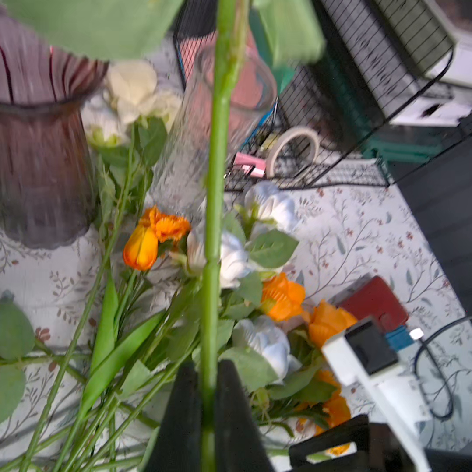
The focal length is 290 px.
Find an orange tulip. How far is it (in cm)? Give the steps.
Pixel: (332, 319)
Edge pixels: (308, 333), (342, 309)
Apparent size = √((342 - 308)² + (333 - 309)²) = 42 px
Physical size ≈ 4.9 cm
Distance from the camera = focal length · physical size / apparent size = 290 · 4.9 / 42 = 33.8 cm
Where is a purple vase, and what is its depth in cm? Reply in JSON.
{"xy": [26, 84], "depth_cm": 20.9}
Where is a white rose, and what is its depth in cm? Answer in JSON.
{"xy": [257, 334], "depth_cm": 30.0}
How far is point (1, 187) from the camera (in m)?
0.236
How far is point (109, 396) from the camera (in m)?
0.261
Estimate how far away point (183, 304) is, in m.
0.276
